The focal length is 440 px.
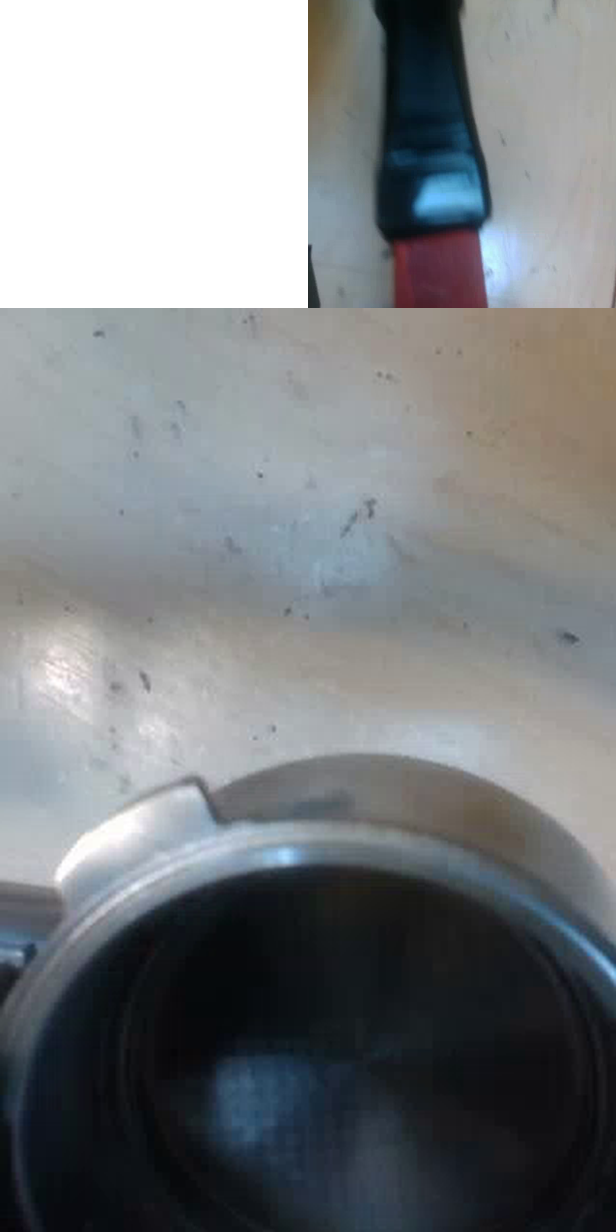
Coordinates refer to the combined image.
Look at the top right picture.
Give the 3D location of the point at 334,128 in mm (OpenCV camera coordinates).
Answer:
(-79, -15, 273)

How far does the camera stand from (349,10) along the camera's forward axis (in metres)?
0.307

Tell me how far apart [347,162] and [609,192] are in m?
0.160

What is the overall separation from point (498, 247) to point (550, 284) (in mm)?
35

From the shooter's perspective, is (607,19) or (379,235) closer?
(379,235)

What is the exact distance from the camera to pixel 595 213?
26.3 cm

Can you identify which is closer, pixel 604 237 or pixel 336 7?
pixel 604 237

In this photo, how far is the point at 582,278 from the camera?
249 millimetres

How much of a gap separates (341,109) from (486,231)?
11.9 centimetres

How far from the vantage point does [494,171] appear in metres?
0.269

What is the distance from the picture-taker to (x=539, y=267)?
0.250m

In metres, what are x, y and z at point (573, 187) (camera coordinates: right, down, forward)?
(0.068, 0.021, 0.268)

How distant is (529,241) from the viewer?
25.5cm

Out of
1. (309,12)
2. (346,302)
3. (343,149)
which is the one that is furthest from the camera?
(309,12)

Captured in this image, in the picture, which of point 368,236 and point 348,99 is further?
point 348,99

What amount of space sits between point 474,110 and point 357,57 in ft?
0.280

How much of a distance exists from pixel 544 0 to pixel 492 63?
2.56 inches

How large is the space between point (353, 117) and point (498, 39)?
0.111 metres

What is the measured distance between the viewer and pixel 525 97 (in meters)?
0.289

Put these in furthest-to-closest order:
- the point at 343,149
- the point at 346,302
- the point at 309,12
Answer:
the point at 309,12 > the point at 343,149 > the point at 346,302

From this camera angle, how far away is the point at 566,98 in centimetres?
29.0

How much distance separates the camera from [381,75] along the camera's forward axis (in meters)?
0.289

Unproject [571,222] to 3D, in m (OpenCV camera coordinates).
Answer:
(0.064, 0.041, 0.260)
